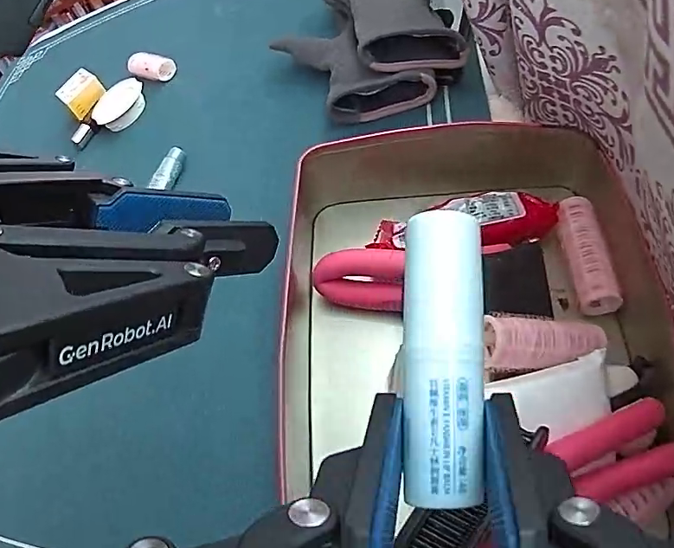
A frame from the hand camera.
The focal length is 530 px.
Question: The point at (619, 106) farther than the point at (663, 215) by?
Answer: 62 mm

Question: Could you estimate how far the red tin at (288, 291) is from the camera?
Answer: 264 mm

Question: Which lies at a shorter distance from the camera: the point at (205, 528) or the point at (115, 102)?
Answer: the point at (205, 528)

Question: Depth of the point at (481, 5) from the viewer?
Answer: 311 mm

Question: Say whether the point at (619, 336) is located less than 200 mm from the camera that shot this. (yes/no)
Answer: no

